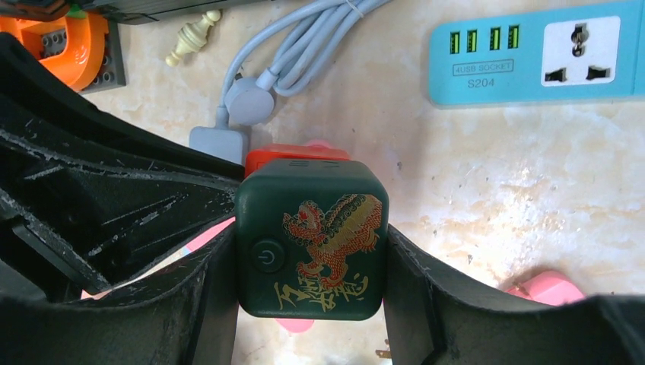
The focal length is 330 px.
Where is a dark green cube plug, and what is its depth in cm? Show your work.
Pixel: (312, 203)
Opposite edges: (235, 237), (385, 241)
Size in pixels = sqrt((385 - 235)**2 + (241 - 237)**2) = 150 px
Physical size ~ 5.4 cm
Depth = focal length * physical size / size in pixels = 330 * 5.4 / 150 = 11.9 cm
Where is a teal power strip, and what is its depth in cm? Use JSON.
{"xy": [563, 53], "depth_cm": 17.9}
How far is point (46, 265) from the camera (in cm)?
12.7
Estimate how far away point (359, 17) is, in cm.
22.7
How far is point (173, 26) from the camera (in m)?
0.297
